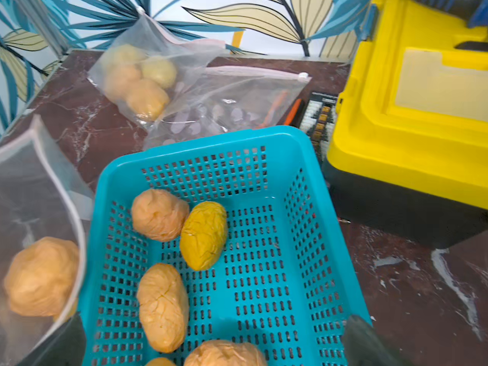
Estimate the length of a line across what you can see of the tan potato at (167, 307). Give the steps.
Actual span ≈ 5.5 cm
Edge pixels: (139, 310), (188, 305)
Span in pixels = sqrt((188 - 139)^2 + (310 - 305)^2) = 49 px
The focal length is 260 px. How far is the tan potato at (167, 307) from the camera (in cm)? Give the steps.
Distance = focal length * actual span / span in pixels = 260 * 5.5 / 49 = 29.2 cm
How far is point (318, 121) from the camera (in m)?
0.42
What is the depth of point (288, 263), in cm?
33.7
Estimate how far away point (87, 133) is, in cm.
53.2
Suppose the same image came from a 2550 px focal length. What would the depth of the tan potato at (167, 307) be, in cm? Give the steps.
Distance = focal length * actual span / span in pixels = 2550 * 5.5 / 49 = 286.2 cm
